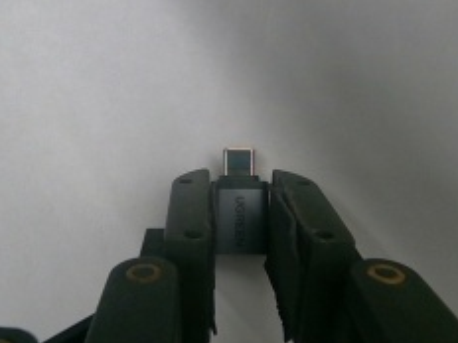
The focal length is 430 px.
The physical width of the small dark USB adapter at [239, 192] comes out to 1.1 cm.
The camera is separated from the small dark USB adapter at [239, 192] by 9.4 cm.
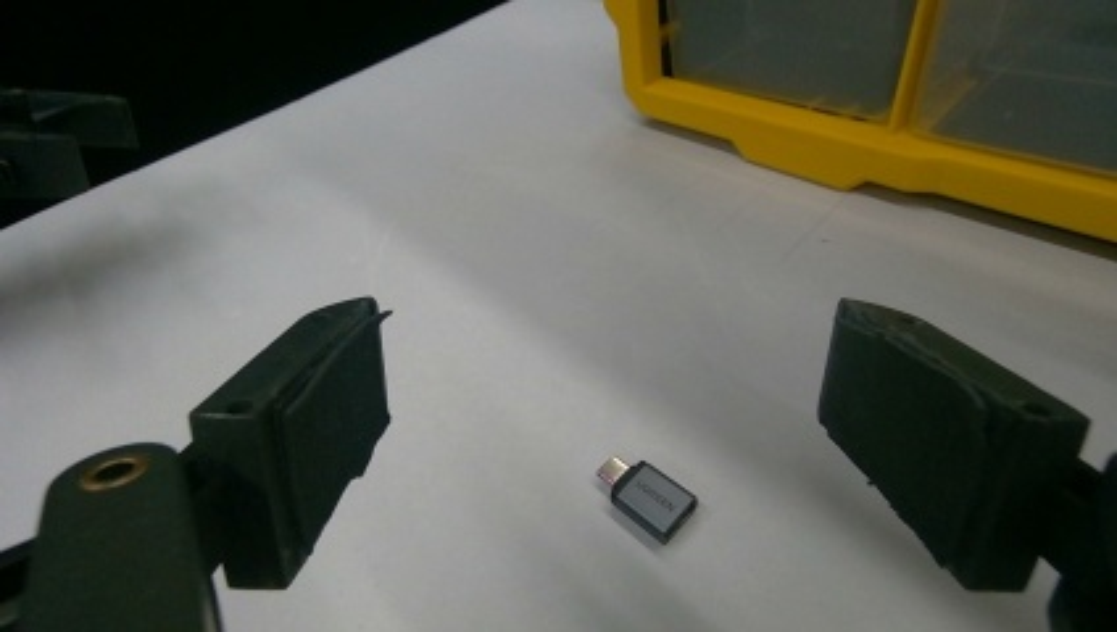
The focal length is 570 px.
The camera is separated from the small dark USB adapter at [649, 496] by 15.1 cm.
